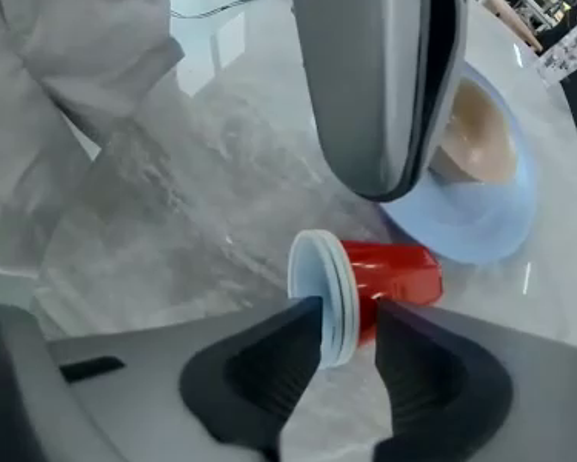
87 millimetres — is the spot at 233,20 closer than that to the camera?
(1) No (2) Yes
1
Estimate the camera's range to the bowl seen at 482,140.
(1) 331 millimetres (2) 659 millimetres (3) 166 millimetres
3
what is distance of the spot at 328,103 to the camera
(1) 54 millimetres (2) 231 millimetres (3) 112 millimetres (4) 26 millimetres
1
